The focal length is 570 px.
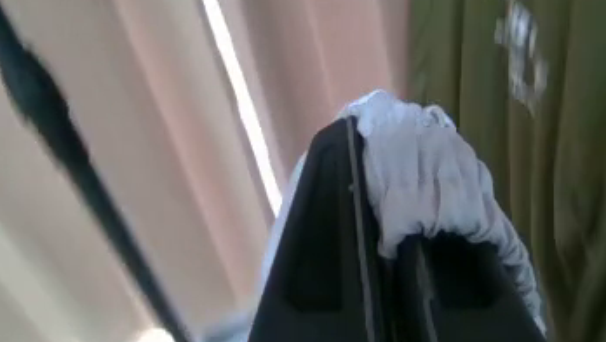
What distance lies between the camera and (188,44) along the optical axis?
2.047 ft

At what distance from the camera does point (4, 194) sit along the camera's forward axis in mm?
758

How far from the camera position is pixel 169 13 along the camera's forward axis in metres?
0.599

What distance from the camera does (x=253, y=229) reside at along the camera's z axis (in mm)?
873

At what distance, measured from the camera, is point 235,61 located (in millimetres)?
650

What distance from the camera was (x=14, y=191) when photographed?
2.475 ft

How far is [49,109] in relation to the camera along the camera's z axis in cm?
39.1

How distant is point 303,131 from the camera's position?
0.759m

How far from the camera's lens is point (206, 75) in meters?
0.653
